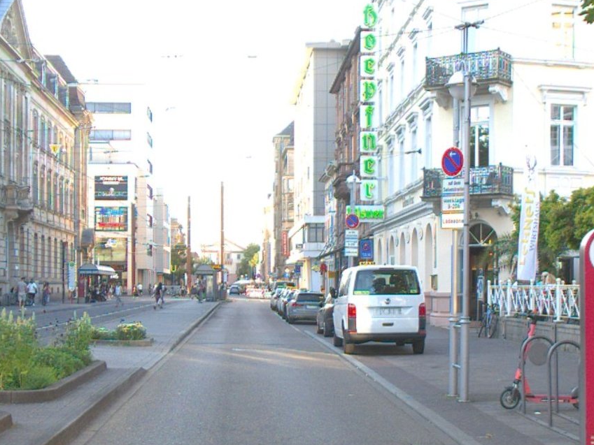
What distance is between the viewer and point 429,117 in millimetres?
44951

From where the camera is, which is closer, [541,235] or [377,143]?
[541,235]

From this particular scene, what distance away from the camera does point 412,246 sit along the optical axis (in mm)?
48701

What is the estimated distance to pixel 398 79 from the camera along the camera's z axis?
175 feet

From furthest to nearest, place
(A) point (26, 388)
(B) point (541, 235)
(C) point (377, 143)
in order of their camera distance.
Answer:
(C) point (377, 143) > (B) point (541, 235) > (A) point (26, 388)

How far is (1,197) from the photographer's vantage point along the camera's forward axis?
74638 mm

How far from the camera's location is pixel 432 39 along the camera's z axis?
45.1 meters

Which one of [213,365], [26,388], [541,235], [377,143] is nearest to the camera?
[26,388]

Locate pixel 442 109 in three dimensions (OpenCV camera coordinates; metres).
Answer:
(5.39, -3.99, 42.26)

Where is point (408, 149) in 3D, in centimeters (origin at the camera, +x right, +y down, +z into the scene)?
(491, -308, 5030)

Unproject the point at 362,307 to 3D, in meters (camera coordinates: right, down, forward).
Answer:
(1.46, 1.84, 25.47)

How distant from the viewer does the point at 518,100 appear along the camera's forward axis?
4077cm

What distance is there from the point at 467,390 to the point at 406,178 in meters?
35.3

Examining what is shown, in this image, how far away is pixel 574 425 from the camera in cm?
1238

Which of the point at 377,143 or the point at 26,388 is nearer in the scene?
the point at 26,388

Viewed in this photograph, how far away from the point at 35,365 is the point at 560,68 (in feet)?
100

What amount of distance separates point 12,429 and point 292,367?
36.2 ft

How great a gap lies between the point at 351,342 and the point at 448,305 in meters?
16.5

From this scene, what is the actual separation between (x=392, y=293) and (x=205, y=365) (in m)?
5.98

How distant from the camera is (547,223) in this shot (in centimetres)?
3194

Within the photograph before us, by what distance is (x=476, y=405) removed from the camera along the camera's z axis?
14.5m

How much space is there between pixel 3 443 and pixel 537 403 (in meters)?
7.57
